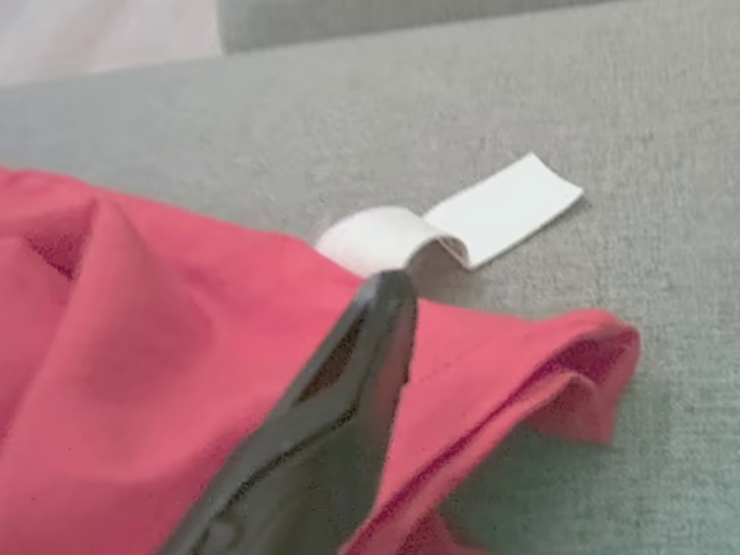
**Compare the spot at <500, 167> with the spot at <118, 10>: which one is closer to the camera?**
The spot at <500, 167>

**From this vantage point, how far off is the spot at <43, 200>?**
About 21.2 cm

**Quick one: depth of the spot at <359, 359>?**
About 9.3 cm

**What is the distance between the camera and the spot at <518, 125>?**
About 21.8 cm

